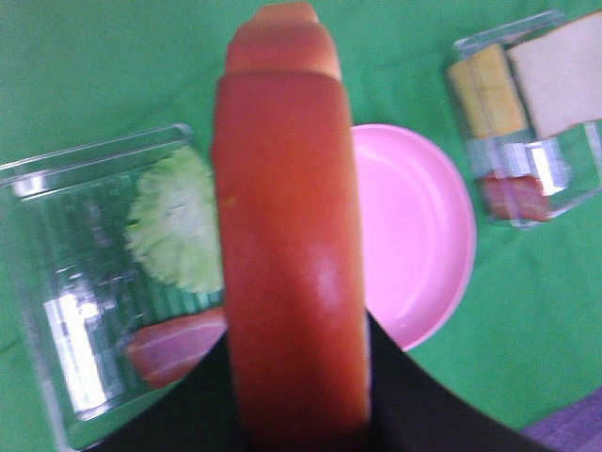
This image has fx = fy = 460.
- the spot at x=405, y=24-the orange-brown crust at x=287, y=236 closer to camera: The orange-brown crust at x=287, y=236.
- the spot at x=589, y=129 vs the spot at x=292, y=315 nearer: The spot at x=292, y=315.
- sensor-to-spot at x=256, y=280 distance: 6 centimeters.
- depth at the spot at x=410, y=423: 7 centimeters.
- larger camera distance the spot at x=546, y=103 or the spot at x=591, y=215: The spot at x=591, y=215.
- real distance the orange-brown crust at x=287, y=236 to the spot at x=292, y=315: 1 centimeter.
